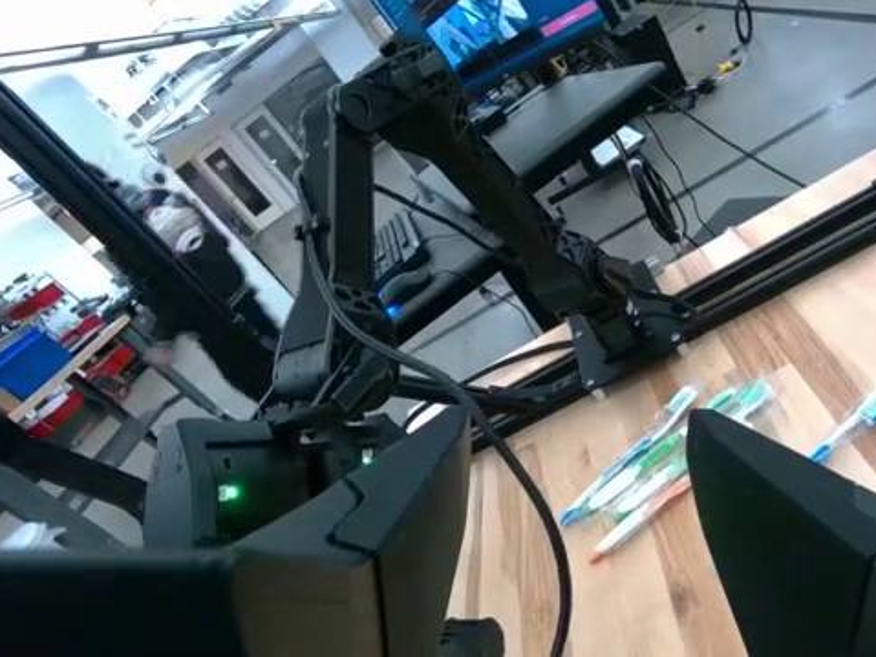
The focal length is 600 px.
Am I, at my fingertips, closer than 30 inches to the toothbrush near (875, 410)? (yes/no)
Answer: yes
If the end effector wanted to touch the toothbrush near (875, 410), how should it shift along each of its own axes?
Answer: right 10.4 inches, down 6.5 inches and forward 12.4 inches
